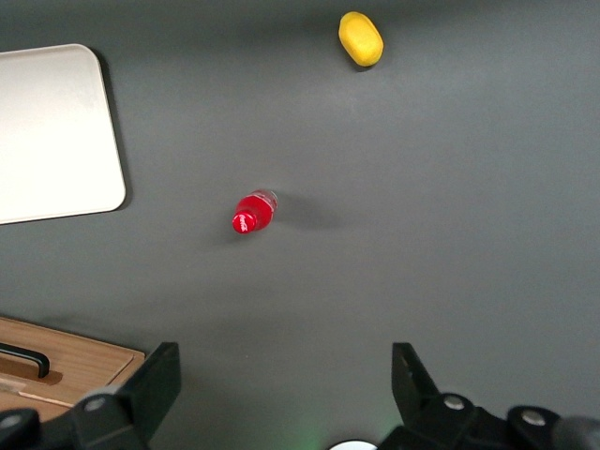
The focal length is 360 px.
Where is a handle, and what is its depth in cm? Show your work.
Pixel: (36, 356)
Opposite edges: (7, 344), (49, 370)
Apparent span = √((49 - 7)² + (370 - 344)²) = 49 px
Actual span ≈ 7.6 cm
Depth = focal length · actual span / apparent span = 360 · 7.6 / 49 = 55.8 cm
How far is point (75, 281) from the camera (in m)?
0.645
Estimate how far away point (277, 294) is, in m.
0.649
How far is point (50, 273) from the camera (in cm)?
64.2
